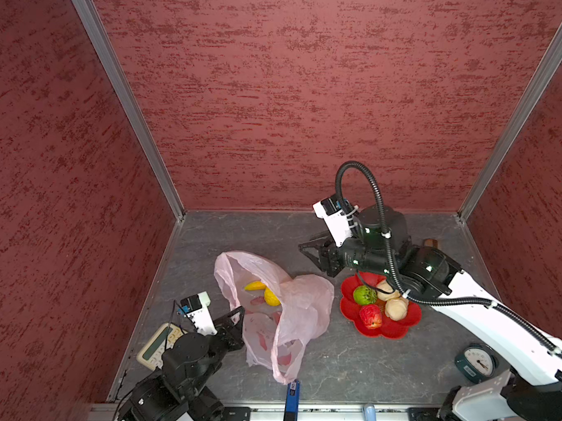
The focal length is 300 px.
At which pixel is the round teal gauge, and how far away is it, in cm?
(474, 366), 80.2 cm
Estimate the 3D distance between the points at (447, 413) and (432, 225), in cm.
73.3
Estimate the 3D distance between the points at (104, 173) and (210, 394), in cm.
65.1
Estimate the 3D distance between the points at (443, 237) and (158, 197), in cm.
110.6
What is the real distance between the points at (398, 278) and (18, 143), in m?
0.749
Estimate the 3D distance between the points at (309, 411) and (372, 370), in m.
0.206
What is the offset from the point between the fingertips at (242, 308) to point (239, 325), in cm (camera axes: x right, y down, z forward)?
0.3, 2.9, -3.7
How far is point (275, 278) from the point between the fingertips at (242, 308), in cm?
11.0
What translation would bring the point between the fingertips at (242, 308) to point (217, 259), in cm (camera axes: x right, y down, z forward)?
-7.0, -11.4, 4.2
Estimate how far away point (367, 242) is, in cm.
48.8
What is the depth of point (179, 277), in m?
1.039
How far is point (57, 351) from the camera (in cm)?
66.7
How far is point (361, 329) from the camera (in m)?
0.893
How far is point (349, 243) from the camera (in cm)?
55.2
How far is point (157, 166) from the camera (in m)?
1.071
